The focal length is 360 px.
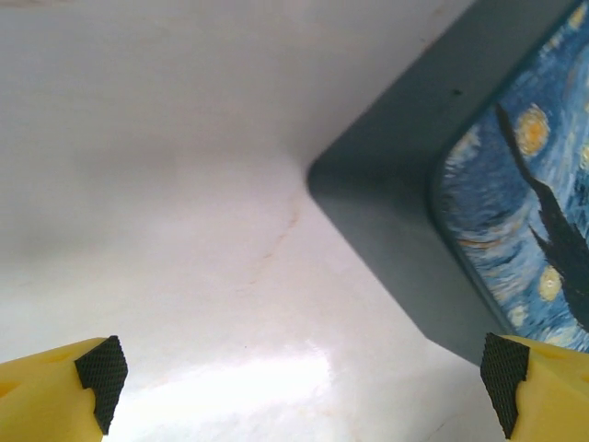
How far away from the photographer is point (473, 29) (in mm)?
143

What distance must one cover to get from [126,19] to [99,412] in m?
0.118

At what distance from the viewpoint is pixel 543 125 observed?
0.099 m

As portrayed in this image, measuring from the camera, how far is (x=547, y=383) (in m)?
0.070

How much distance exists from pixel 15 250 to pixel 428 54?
17.7cm

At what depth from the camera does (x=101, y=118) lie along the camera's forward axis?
0.120 metres

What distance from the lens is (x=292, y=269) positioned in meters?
0.156

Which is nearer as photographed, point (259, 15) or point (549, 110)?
point (549, 110)

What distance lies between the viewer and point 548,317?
4.32 inches

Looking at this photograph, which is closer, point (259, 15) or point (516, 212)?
point (516, 212)

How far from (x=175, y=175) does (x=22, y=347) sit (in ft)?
0.251

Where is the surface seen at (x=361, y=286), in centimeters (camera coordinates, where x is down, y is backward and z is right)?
(3.1, -17.2, 3.1)

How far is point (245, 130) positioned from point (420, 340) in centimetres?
14.0

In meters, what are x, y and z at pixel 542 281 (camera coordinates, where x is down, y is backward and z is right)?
(0.018, -0.106, 0.073)

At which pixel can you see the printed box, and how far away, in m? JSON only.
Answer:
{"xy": [515, 203], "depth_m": 0.097}

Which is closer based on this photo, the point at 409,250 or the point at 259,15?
the point at 409,250

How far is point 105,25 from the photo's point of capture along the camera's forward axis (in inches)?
4.62

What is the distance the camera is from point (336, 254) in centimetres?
16.4
